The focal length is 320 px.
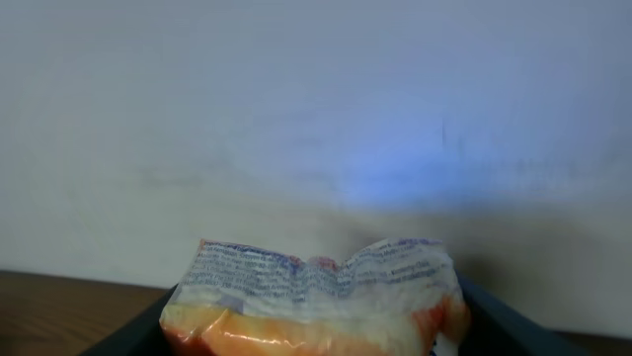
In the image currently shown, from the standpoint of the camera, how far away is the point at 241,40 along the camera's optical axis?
128mm

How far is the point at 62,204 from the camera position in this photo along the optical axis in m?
0.263

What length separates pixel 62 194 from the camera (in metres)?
0.252

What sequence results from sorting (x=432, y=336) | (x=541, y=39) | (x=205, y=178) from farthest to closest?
1. (x=205, y=178)
2. (x=541, y=39)
3. (x=432, y=336)

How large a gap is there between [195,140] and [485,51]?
13.8cm

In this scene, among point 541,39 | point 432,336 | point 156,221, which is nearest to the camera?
point 432,336

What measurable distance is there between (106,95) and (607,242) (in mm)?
246

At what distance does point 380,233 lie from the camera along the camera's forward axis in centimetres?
16.9

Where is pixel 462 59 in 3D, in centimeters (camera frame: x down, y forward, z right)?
(-4.0, 10.8, 5.1)

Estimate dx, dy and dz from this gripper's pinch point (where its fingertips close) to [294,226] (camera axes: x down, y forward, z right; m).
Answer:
(-0.006, 0.092, -0.010)

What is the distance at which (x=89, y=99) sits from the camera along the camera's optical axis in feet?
0.575

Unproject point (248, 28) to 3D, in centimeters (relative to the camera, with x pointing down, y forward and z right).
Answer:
(-5.8, 12.4, -2.5)

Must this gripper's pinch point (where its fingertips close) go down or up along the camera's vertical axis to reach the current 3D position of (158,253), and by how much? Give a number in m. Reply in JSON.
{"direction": "down", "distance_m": 0.028}

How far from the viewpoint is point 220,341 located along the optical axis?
0.063 meters

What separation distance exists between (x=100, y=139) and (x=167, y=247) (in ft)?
0.323

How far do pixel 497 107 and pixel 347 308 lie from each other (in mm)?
93

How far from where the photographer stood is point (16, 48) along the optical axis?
16.8 cm

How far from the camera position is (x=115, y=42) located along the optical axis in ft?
0.482

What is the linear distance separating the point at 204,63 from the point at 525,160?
138 millimetres

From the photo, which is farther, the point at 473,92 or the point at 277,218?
the point at 277,218

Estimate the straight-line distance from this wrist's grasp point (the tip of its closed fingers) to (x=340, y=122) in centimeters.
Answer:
7.3

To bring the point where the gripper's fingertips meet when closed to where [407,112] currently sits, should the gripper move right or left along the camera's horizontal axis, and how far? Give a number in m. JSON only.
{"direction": "right", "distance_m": 0.037}

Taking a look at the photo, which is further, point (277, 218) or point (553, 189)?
point (277, 218)

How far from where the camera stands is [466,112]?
120 millimetres

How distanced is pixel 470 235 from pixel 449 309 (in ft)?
0.330

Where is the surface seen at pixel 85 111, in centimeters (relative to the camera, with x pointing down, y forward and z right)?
(-3.7, 18.2, -13.0)

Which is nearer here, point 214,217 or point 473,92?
point 473,92
